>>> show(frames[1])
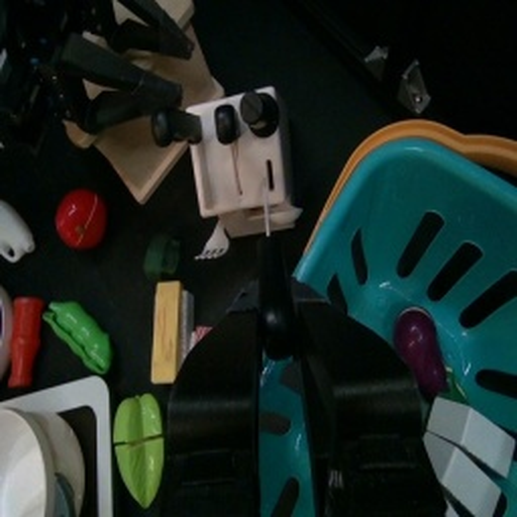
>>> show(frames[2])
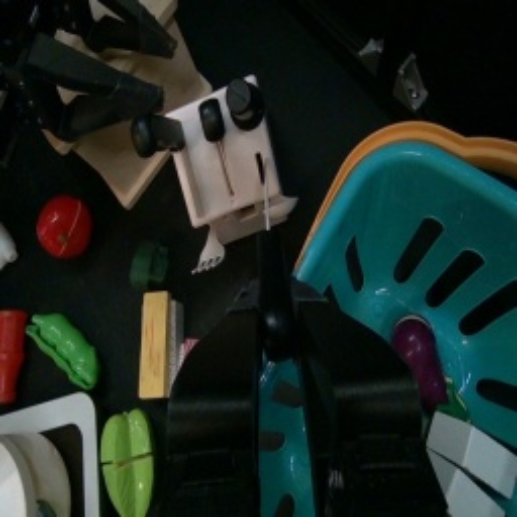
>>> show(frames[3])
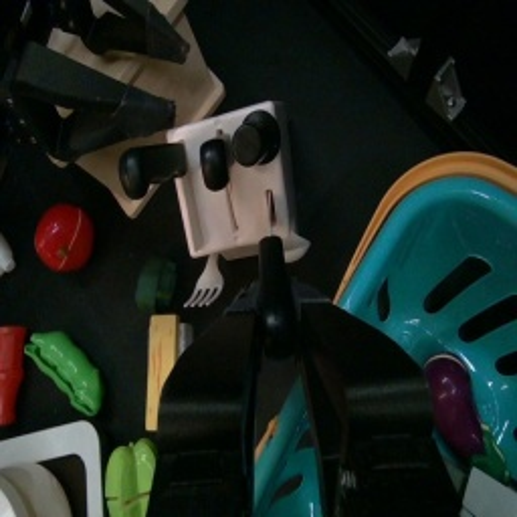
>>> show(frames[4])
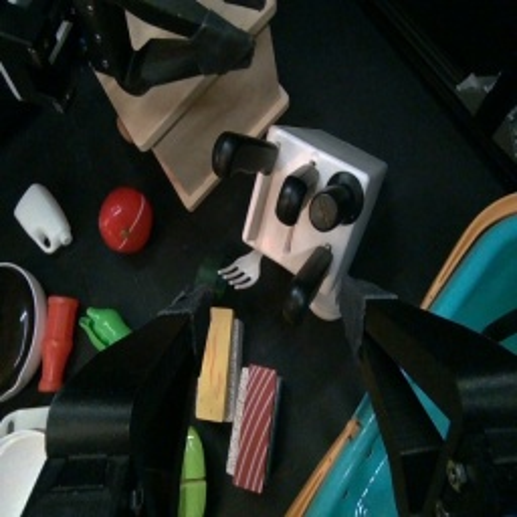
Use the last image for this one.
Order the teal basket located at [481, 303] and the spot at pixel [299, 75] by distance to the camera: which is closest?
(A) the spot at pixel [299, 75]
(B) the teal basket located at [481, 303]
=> (B)
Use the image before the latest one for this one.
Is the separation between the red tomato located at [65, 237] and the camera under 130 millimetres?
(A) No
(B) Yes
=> (A)
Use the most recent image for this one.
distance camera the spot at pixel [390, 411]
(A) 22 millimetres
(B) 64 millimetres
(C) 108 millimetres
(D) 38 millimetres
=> (C)
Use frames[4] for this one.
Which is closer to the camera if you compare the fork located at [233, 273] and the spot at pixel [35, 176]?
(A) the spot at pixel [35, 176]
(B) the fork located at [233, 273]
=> (B)
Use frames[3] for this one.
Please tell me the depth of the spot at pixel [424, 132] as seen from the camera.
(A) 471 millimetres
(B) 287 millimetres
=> (B)
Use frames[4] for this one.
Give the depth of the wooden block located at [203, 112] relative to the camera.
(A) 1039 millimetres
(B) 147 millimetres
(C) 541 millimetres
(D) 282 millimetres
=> (D)
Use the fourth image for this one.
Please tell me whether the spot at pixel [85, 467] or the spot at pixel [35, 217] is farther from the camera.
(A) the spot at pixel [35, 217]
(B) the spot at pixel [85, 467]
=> (A)
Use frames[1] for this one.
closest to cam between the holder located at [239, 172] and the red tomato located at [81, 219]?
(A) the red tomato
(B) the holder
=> (B)
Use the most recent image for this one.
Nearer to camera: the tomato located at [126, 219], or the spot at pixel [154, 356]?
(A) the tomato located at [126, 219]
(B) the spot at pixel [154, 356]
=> (B)
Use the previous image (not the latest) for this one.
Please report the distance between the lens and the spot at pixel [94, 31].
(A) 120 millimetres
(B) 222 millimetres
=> (B)
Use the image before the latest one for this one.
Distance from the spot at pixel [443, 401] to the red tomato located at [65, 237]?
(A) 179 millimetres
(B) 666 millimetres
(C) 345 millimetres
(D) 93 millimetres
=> (C)
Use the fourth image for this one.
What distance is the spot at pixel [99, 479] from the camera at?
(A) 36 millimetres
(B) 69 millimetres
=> (B)
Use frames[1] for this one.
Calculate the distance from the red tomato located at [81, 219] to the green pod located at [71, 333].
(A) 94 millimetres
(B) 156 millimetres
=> (A)
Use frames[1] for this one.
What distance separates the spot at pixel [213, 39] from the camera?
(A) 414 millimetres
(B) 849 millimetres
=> (A)
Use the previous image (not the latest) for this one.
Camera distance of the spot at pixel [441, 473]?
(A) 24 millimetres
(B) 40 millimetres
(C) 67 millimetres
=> (C)
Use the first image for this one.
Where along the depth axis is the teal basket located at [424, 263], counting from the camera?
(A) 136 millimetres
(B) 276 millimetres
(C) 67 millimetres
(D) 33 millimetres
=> (B)
